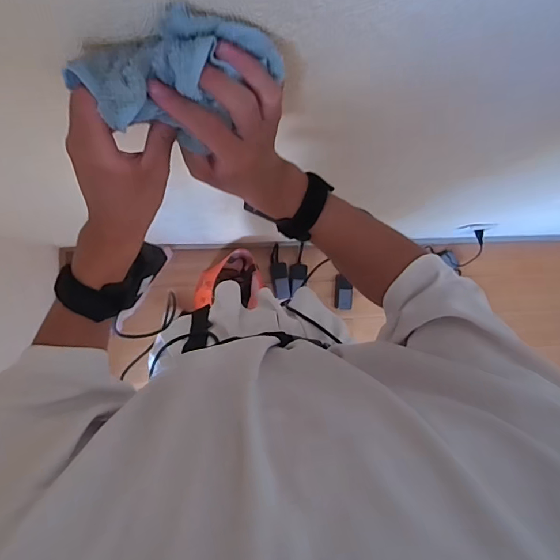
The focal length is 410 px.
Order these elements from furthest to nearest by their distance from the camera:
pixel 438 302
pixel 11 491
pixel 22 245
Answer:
pixel 22 245
pixel 438 302
pixel 11 491

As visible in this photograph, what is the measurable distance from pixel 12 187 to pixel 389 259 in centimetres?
66.8

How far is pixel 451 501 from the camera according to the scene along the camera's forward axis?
0.719 ft

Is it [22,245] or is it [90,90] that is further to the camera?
[22,245]

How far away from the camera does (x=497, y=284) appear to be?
73.08 inches

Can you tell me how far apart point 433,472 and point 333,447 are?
60mm

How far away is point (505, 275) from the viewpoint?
5.915 feet

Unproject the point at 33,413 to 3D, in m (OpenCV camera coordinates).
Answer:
(-0.201, 0.109, 0.338)

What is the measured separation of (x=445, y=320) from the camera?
371mm

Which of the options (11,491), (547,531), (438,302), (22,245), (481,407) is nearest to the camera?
(547,531)

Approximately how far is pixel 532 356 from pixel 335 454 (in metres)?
0.17

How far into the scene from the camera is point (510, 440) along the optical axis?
0.25 meters

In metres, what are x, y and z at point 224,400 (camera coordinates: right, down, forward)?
(-0.042, 0.092, 0.314)

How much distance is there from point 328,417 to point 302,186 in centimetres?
20.9

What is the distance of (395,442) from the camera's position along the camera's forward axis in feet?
0.84

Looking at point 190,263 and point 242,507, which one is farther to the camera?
point 190,263

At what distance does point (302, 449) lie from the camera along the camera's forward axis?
26.2cm

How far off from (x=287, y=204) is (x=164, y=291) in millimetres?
1176

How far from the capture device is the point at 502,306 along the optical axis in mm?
1921

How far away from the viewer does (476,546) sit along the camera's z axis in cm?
19.8

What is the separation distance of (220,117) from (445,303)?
0.807ft

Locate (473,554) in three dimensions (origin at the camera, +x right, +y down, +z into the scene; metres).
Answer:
(0.091, 0.130, 0.196)
